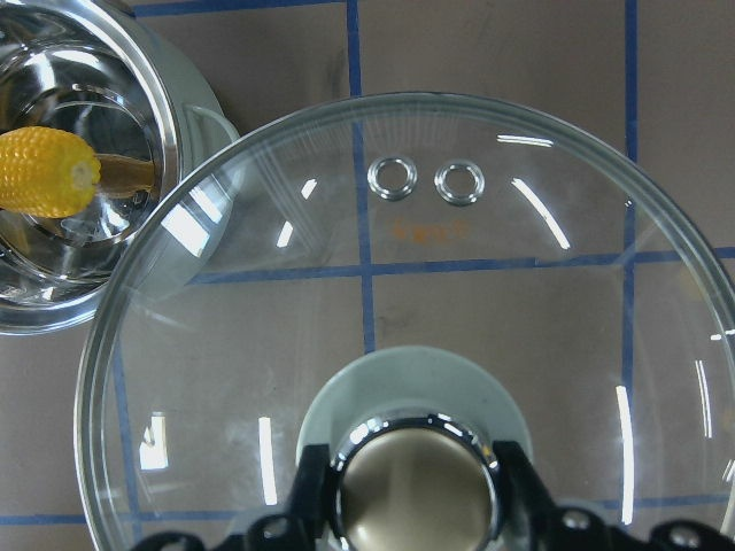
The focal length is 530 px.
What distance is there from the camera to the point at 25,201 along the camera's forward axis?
321 mm

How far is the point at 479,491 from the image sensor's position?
136 millimetres

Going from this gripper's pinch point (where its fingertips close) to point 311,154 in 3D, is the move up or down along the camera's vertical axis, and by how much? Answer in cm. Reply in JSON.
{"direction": "up", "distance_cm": 10.8}

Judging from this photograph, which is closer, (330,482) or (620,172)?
(330,482)

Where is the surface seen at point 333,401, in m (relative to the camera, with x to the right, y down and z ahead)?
(-0.013, 0.041, 0.167)

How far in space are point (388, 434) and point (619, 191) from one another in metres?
0.135

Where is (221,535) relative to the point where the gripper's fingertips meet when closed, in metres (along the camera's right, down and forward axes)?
(-0.080, 0.059, 0.080)

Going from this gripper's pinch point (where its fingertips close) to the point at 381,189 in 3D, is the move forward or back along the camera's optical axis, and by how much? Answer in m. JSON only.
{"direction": "forward", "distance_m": 0.080}

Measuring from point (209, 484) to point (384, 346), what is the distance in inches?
9.65

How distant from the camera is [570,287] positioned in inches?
18.36

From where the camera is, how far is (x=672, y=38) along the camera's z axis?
448mm

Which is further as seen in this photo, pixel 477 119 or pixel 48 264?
pixel 48 264

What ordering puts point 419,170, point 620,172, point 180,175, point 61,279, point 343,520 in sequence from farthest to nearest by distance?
point 61,279
point 180,175
point 419,170
point 620,172
point 343,520

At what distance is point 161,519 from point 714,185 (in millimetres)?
492

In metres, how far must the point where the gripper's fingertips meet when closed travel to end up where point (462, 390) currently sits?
0.029

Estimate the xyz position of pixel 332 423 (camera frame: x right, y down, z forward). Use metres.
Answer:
(-0.013, 0.047, 0.165)

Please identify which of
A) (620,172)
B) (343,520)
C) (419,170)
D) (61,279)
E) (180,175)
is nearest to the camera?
(343,520)

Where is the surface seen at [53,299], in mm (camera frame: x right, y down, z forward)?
(-240, 20, 395)

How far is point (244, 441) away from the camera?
0.862 ft

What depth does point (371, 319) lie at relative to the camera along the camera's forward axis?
0.476 meters

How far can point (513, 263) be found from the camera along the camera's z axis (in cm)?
46.9

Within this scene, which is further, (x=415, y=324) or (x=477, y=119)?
(x=415, y=324)

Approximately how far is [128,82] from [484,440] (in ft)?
1.305

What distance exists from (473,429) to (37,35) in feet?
1.387

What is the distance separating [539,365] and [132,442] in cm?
36.4

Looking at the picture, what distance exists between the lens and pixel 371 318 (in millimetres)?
476

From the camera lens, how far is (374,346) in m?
0.484
